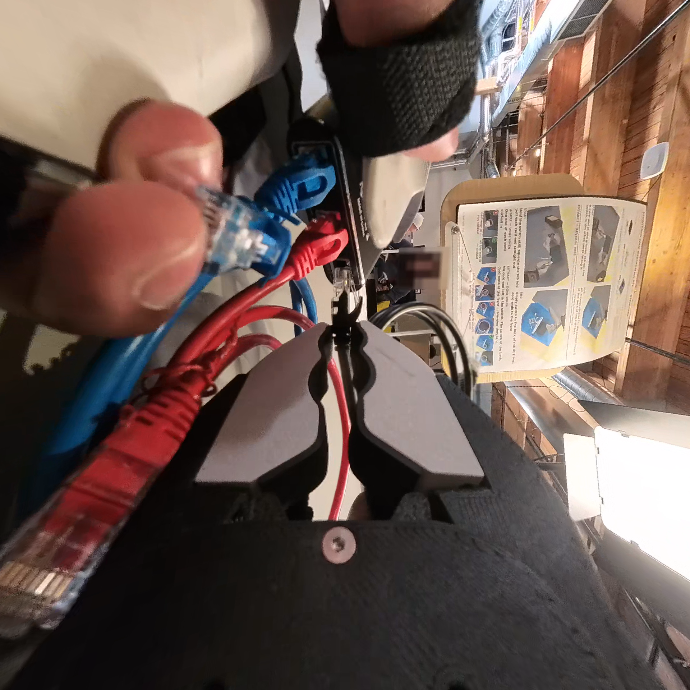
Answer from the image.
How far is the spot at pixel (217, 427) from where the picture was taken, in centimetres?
7.6 cm
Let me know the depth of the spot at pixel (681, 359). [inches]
83.9 in
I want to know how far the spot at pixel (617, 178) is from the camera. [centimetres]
351.7 cm
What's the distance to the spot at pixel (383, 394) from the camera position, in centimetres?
8.7 cm
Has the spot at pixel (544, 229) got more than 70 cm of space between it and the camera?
nope
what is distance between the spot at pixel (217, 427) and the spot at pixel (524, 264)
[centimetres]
54.6 cm
